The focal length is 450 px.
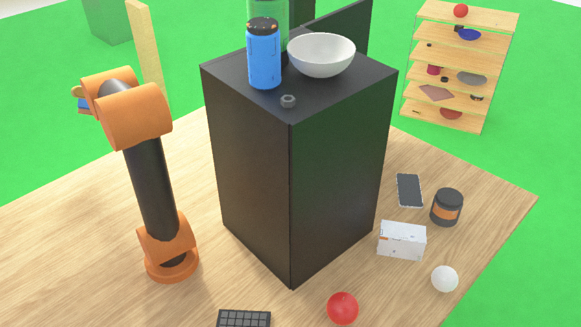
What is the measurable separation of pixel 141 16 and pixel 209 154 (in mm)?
1349

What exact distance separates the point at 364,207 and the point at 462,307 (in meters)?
1.039

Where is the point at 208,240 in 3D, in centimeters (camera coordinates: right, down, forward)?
(-23.8, 22.3, 131.5)

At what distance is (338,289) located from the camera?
46.71 inches

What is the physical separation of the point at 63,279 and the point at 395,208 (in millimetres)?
967

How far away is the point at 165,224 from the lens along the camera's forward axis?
109.3 cm

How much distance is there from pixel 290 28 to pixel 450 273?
1506mm

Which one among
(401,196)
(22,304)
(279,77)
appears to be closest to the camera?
(279,77)

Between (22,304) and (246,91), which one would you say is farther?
(22,304)

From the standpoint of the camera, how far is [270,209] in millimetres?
1065

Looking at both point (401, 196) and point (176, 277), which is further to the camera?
point (401, 196)

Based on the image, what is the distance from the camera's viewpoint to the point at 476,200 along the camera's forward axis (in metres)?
1.434

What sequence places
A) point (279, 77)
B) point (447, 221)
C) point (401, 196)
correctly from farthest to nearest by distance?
point (401, 196) > point (447, 221) > point (279, 77)

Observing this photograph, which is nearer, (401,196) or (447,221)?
(447,221)

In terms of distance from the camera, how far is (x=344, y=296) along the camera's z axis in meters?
1.085

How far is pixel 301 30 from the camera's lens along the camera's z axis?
1164mm

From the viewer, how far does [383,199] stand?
143.9 centimetres

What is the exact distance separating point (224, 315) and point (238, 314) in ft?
0.114

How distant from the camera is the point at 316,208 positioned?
1053 millimetres

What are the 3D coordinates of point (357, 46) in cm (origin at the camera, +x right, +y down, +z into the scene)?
(20.8, -36.2, 140.3)

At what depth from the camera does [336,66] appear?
92.2cm

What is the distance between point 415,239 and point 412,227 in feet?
0.144

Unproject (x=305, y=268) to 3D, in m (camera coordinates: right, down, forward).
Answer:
(0.038, 0.271, 1.165)
